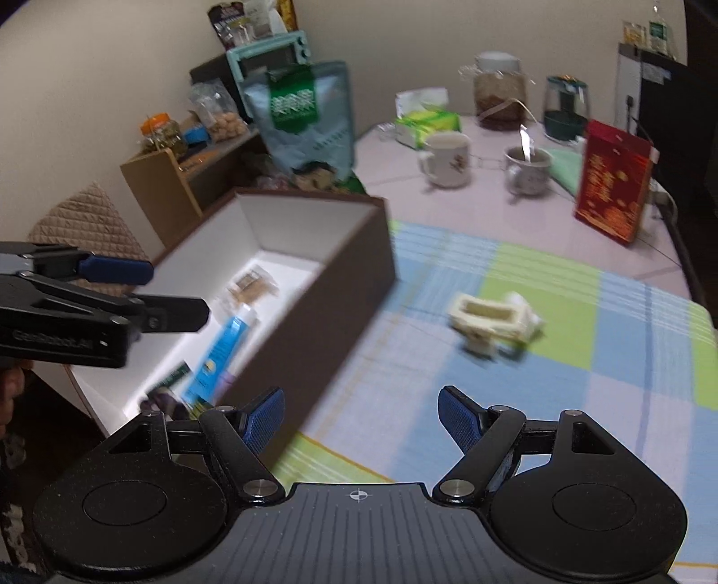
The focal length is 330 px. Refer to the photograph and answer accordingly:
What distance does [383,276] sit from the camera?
0.379 metres

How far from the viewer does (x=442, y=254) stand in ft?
1.438

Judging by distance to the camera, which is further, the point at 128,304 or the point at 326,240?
the point at 326,240

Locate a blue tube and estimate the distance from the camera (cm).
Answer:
[220,355], 37.4 cm

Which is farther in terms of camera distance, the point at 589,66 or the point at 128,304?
the point at 589,66

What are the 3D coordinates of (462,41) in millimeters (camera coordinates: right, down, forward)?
(388, -1000, 902)

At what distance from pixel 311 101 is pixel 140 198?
3.112 feet

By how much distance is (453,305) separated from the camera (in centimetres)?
34.8

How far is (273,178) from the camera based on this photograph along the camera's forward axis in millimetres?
1251

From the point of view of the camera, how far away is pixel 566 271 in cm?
37.1

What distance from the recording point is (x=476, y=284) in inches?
15.40

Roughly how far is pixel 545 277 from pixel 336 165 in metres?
0.344

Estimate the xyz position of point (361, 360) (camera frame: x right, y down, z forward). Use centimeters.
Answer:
(0.4, 5.2, 35.3)

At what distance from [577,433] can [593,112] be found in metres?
1.376

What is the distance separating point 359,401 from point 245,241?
0.316 m

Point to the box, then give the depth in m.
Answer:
(354, 265), 0.319 m

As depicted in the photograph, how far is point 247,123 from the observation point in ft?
3.529

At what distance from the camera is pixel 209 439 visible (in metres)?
0.073

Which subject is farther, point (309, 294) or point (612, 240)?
point (612, 240)
